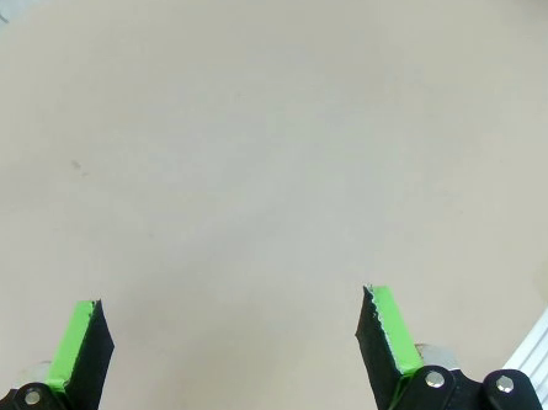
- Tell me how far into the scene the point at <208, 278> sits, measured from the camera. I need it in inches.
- 15in.
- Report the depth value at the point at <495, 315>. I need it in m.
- 0.41m.
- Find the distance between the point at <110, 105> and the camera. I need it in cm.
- 38cm.
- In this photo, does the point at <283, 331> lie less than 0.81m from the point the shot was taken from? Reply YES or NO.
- YES.
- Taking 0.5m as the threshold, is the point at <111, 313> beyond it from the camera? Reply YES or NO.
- NO.
